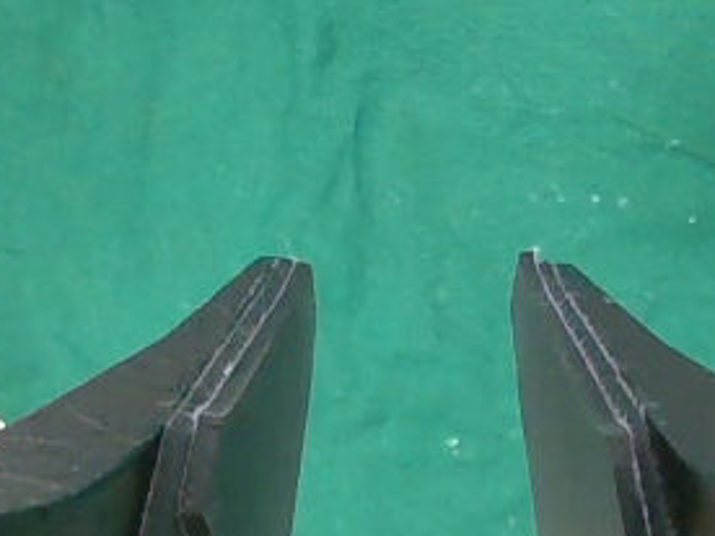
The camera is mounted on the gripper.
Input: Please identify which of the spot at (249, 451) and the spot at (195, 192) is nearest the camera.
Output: The spot at (249, 451) is the nearer one.
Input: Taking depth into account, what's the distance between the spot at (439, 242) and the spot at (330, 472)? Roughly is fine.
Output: My estimate is 12 cm.
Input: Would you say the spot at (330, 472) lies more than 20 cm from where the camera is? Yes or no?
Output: Yes
